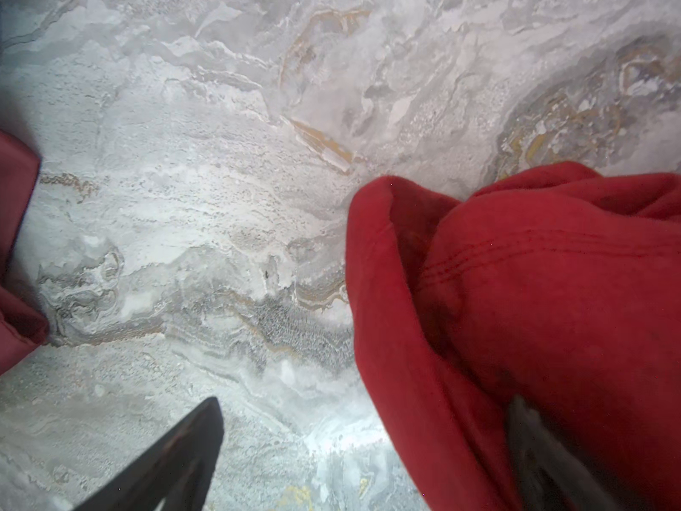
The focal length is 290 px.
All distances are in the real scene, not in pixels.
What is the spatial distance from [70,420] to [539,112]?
0.411 meters

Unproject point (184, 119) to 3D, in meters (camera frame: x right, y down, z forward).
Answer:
(-0.111, -0.091, 0.211)

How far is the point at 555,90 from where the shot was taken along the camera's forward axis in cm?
13.4

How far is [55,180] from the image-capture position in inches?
10.19

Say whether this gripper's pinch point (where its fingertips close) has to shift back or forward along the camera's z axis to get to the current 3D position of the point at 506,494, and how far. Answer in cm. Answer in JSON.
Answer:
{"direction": "back", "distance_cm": 2.0}

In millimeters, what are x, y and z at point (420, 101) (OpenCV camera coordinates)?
(45, -81, 156)

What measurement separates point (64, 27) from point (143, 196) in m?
0.152

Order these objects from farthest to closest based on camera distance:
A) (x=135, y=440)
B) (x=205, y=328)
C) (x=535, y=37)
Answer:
(x=135, y=440) > (x=205, y=328) > (x=535, y=37)

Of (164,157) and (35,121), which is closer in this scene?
(164,157)

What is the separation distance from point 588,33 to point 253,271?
0.726ft

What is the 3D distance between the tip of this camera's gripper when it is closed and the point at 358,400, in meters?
0.090

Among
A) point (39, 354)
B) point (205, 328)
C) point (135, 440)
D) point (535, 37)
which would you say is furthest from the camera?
point (39, 354)

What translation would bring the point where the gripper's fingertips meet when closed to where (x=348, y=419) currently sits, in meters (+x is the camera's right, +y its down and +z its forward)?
(0.000, 0.047, 0.086)

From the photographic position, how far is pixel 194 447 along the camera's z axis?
8.4 centimetres

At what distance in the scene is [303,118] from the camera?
18.0cm

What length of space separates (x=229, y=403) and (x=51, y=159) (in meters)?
0.245

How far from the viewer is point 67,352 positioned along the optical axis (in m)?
0.265

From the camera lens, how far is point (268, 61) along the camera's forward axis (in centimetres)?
18.6

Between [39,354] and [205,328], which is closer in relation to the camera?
[205,328]

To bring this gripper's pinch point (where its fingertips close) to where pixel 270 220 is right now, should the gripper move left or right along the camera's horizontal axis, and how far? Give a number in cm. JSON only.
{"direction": "left", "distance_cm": 5.1}

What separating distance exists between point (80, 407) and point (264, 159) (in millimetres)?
257

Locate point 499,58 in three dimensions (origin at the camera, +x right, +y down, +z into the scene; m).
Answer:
(0.083, -0.096, 0.142)

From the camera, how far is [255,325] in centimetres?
20.0

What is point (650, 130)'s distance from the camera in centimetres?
12.2

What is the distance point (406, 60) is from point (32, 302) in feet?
1.187

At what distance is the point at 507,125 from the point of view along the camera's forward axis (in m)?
0.142

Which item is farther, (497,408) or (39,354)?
(39,354)
